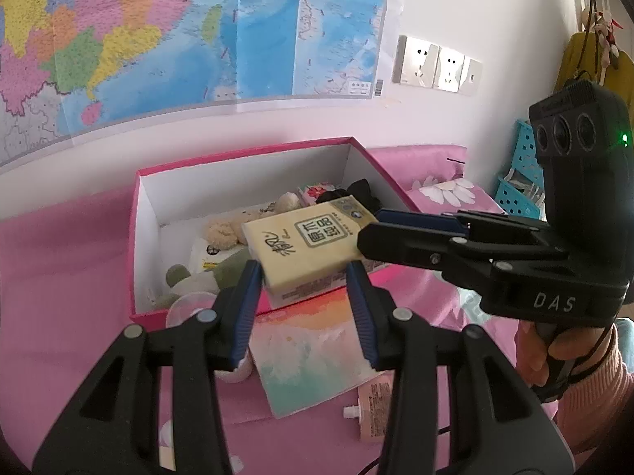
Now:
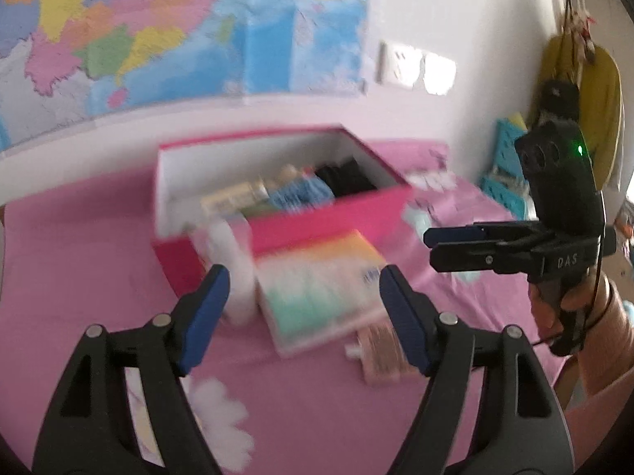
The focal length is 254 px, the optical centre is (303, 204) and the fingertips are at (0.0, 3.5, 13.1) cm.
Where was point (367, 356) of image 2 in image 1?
[365, 416]
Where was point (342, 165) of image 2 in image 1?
[351, 183]
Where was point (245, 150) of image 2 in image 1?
[239, 168]
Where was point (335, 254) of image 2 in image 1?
[334, 319]
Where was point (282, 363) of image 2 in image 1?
[278, 421]
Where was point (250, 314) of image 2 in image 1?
[247, 373]
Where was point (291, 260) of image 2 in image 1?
[287, 324]
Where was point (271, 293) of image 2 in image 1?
[263, 368]
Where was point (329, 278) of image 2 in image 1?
[328, 351]
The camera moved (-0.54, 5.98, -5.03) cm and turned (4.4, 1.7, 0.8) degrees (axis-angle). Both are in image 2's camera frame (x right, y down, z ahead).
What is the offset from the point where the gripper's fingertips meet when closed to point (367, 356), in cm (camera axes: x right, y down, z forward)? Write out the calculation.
In image 1: (365, 416)
Lens distortion: too large to triangulate
Depth by eye ≈ 19.6 cm
Right of the camera ≈ 5.9 cm
Down from the camera ≈ 13.9 cm
Offset = (right, down, depth) - fingertips = (5.9, 13.9, 19.6) - (0.0, 3.5, 13.1) = (5.9, 10.4, 6.5) cm
If I closed now, would that point be between the fingertips? no
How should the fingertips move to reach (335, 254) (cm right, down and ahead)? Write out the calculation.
In image 1: (334, 319)
Lens distortion: too large to triangulate
Depth by eye ≈ 23.8 cm
Right of the camera ≈ 3.1 cm
Down from the camera ≈ 4.8 cm
Offset = (right, down, depth) - fingertips = (3.1, 4.8, 23.8) - (0.0, 3.5, 13.1) = (3.1, 1.3, 10.7) cm
If I closed now, would that point be between the fingertips? no
